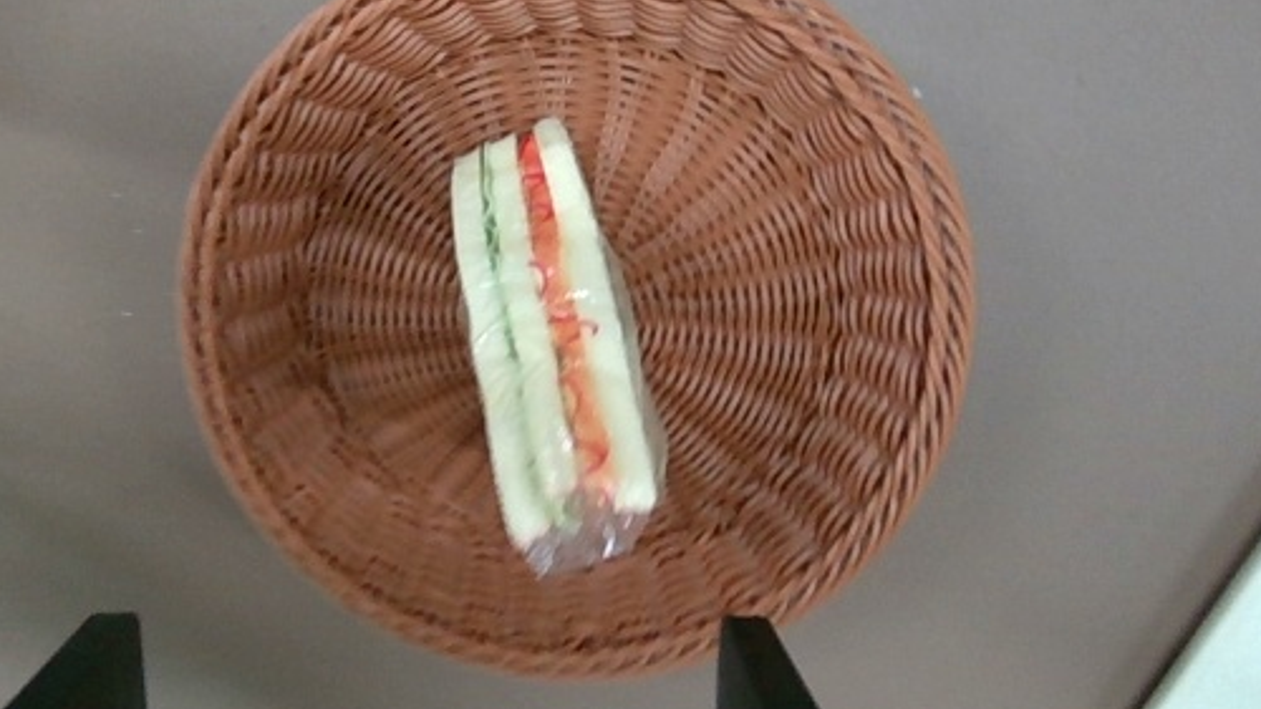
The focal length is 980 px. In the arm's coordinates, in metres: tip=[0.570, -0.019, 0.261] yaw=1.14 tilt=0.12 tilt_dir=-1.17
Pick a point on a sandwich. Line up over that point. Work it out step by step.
Sandwich: at (556, 341)
Where the gripper would land: (512, 346)
Error right in the image ≈ 0.014 m
Error up in the image ≈ 0.002 m
Image right, in the arm's axes = (cos(yaw), sin(yaw)) = (cos(1.14), sin(1.14)) = (0.418, 0.909)
Image up, in the arm's axes = (-sin(yaw), cos(yaw)) = (-0.909, 0.418)
Move = error right · image right + error up · image up = 0.014 · (0.418, 0.909) + 0.002 · (-0.909, 0.418) = (0.004, 0.014) m
Target = tip + move = (0.570, -0.019) + (0.004, 0.014) = (0.574, -0.005) m
Length of the move = √(0.004² + 0.014²) = 0.015 m
Lined up to begin with (within 0.02 m)? 0.015 < 0.02, so yes
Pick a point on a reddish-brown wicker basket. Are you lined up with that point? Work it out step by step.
Reddish-brown wicker basket: at (808, 205)
Where the gripper would land: (512, 346)
Error right in the image ≈ 0.112 m
Error up in the image ≈ 0.035 m
Image right, in the arm's axes = (cos(yaw), sin(yaw)) = (cos(1.14), sin(1.14)) = (0.418, 0.909)
Image up, in the arm's axes = (-sin(yaw), cos(yaw)) = (-0.909, 0.418)
Move = error right · image right + error up · image up = 0.112 · (0.418, 0.909) + 0.035 · (-0.909, 0.418) = (0.015, 0.116) m
Target = tip + move = (0.570, -0.019) + (0.015, 0.116) = (0.585, 0.097) m
Length of the move = √(0.015² + 0.116²) = 0.117 m
Lined up (within 0.02 m)? 0.117 ≥ 0.02, so no
